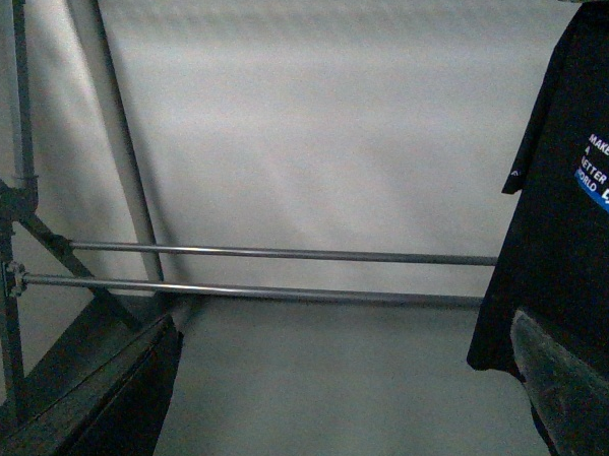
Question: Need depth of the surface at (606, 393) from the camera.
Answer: 0.071 metres

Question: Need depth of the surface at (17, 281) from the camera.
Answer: 0.911 metres

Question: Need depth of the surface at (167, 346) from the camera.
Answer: 0.093 metres

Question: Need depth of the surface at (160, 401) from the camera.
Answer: 0.089 metres

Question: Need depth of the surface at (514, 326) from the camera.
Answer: 0.097 metres

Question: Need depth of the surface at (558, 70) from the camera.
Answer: 0.632 metres

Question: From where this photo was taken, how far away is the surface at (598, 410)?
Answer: 0.073 metres

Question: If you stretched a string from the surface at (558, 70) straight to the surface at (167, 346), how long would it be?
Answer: 0.742 metres

